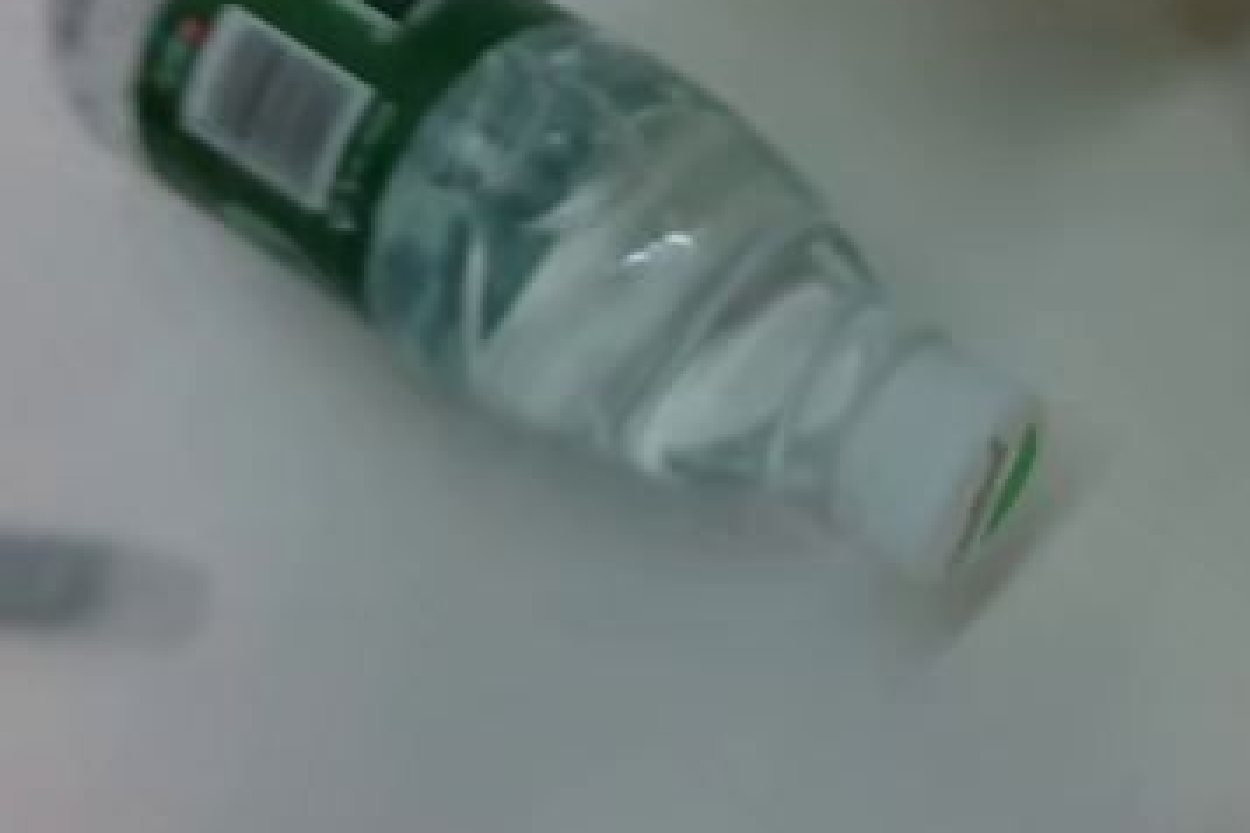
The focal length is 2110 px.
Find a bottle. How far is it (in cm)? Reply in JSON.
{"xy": [586, 257], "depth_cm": 30.8}
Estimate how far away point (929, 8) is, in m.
0.387
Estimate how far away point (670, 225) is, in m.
0.309
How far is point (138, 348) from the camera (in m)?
0.376
